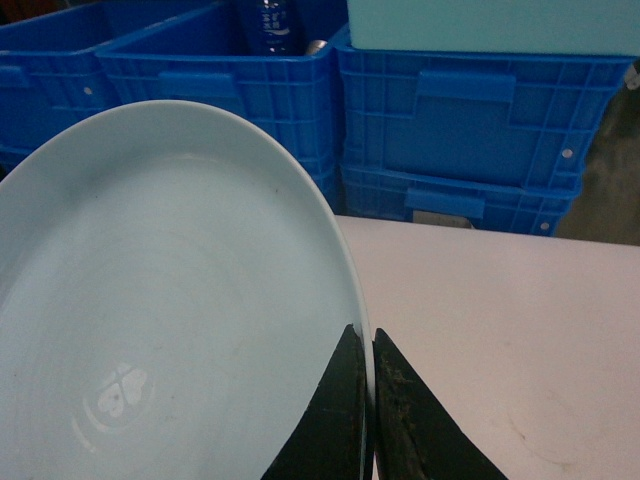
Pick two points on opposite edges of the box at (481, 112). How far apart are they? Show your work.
True size ≈ 29.1 cm
Opposite edges: (345, 99), (598, 124)
Apparent size = √((598 - 345)² + (124 - 99)²) = 254 px
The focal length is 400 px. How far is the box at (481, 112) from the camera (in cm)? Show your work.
Depth = focal length × true size / apparent size = 400 × 29.1 / 254 = 45.8 cm
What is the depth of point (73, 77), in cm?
54.9
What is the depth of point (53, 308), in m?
0.144
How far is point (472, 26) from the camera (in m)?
0.406
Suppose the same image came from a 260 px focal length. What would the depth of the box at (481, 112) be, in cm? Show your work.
Depth = focal length × true size / apparent size = 260 × 29.1 / 254 = 29.8 cm
